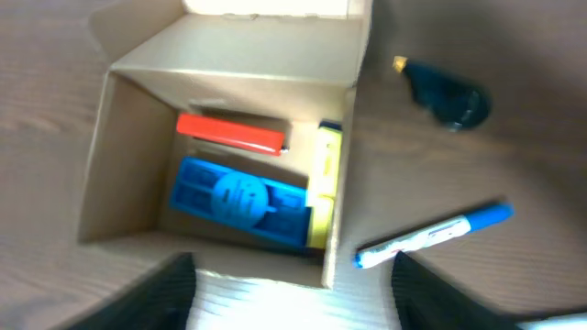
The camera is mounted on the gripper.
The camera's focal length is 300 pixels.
Prompt: Is the blue block left or right of the robot hand? Answer in JSON.
Response: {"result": "left"}

Prompt: Is the blue-capped white marker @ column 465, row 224 left or right of the robot hand? Answer in JSON.
Response: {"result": "right"}

Prompt: Looking at this photo, what's the depth of the blue block, in m? Answer in JSON.
Response: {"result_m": 0.271}

Prompt: What is the remaining forward travel for the fingers to reach the blue-capped white marker, in m? Answer in JSON.
Response: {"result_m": 0.139}

